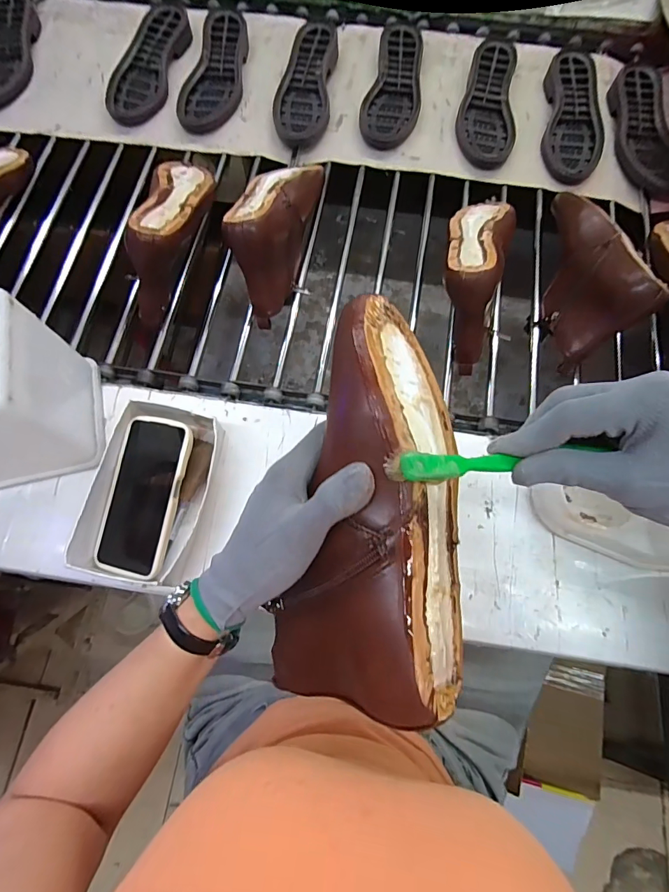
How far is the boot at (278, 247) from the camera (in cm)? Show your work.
Edge pixels: (305, 166), (260, 329)
Real span ≈ 23.7 cm
Span in the image = √((305 − 260)² + (329 − 166)²) = 169 px
Focal length ≈ 420 px
Depth = focal length × real span ÷ span in the image = 420 × 23.7 ÷ 169 = 58.9 cm
